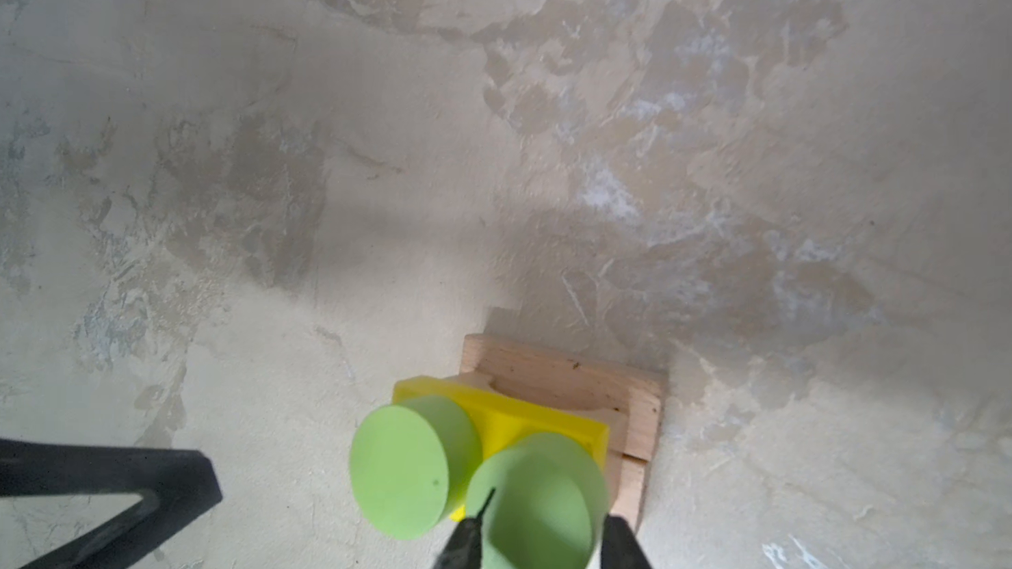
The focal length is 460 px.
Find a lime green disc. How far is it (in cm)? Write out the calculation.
Location: (414, 454)
Edges: (358, 505), (467, 416)
Size in the image = sqrt((467 - 358)^2 + (505 - 416)^2) = 141 px
True size: about 3.4 cm
Distance = focal length * true size / size in the image = 460 * 3.4 / 141 = 11.1 cm
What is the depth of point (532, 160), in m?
0.18
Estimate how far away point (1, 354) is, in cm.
33.9
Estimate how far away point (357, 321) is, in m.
0.21
